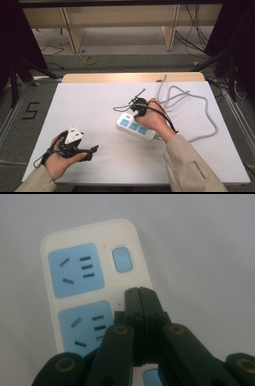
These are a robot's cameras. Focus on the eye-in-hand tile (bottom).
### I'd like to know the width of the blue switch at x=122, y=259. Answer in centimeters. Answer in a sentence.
The physical width of the blue switch at x=122, y=259 comes out to 1.2 centimeters.

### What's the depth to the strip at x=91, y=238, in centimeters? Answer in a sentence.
Seen from the camera, the strip at x=91, y=238 lies at a depth of 12.4 centimeters.

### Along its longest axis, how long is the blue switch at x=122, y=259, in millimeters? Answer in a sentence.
The length of the blue switch at x=122, y=259 is about 17 millimeters.

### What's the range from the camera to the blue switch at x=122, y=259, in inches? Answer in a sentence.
The blue switch at x=122, y=259 appears at a camera distance of 4.8 inches.

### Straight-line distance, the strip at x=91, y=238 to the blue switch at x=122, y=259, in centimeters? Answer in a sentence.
The vector from the strip at x=91, y=238 to the blue switch at x=122, y=259 has a length of 2.7 centimeters.

